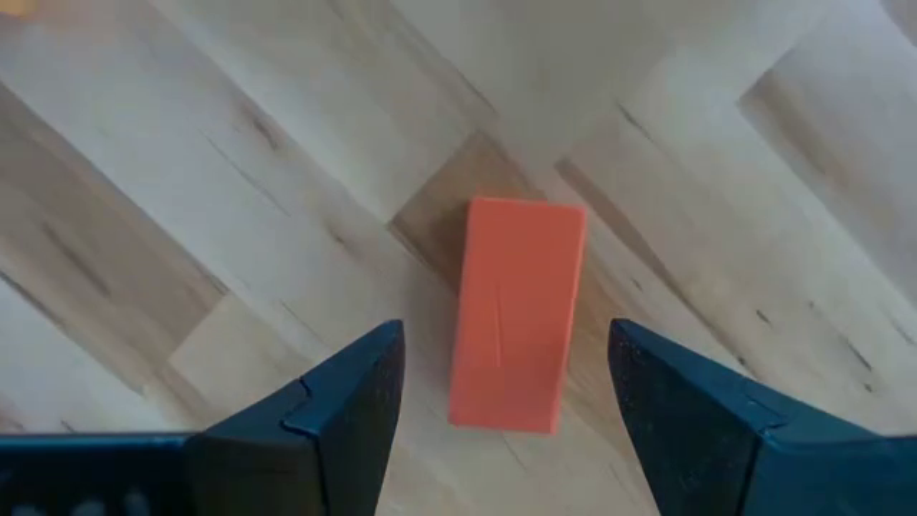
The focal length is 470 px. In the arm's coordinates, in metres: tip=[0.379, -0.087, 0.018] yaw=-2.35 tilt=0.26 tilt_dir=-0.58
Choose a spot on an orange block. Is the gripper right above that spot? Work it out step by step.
Orange block: at (526, 235)
Where the gripper would land: (510, 329)
Offset right in the picture ≈ 0.003 m
Offset up in the picture ≈ 0.024 m
Picture right, in the arm's axes = (cos(yaw), sin(yaw)) = (cos(-2.35), sin(-2.35)) = (-0.703, -0.711)
Picture up, in the arm's axes = (-sin(yaw), cos(yaw)) = (0.711, -0.703)
Move = offset right × picture right + offset up × picture up = 0.003 × (-0.703, -0.711) + 0.024 × (0.711, -0.703) = (0.015, -0.019) m
Target = tip + move = (0.379, -0.087) + (0.015, -0.019) = (0.394, -0.106) m
Distance to move = √(0.015² + (-0.019)²) = 0.024 m
Lined up (within 0.02 m)? 0.024 ≥ 0.02, so no
